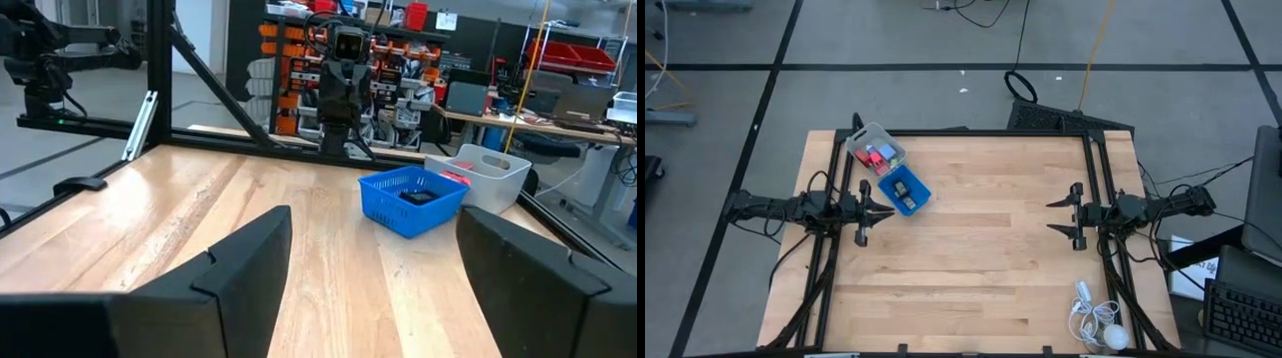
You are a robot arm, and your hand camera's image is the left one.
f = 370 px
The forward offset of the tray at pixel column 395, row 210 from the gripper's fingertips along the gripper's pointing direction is 35 centimetres.
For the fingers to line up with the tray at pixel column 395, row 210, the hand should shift 7 centimetres to the right.
